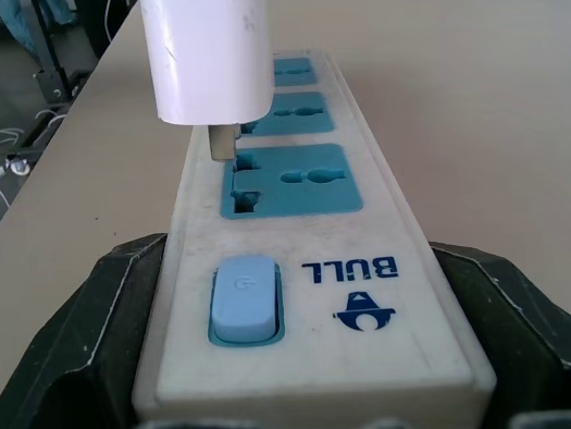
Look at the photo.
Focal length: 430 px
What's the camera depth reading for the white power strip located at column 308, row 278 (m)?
0.080
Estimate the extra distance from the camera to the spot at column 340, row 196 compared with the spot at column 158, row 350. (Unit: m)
0.033
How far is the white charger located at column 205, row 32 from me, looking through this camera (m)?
0.077
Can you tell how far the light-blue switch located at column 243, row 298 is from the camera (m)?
0.073
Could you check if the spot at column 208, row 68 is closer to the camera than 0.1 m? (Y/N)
Y.
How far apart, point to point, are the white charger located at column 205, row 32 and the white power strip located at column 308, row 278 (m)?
0.049
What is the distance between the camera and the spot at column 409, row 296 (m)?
0.076
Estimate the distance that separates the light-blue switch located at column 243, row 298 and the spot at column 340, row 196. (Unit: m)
0.040
